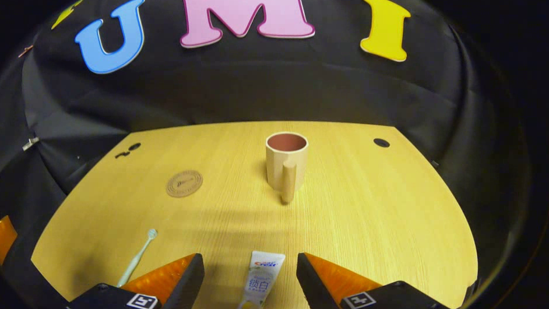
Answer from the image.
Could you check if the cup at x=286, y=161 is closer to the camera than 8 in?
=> No.
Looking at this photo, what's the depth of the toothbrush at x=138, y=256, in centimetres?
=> Approximately 20.1 cm.
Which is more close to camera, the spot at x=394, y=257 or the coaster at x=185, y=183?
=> The spot at x=394, y=257.
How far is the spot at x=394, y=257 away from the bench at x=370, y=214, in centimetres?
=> Approximately 10.4 cm.
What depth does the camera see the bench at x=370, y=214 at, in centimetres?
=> Approximately 29.1 cm.
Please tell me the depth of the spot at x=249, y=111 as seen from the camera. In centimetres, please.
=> Approximately 60.6 cm.
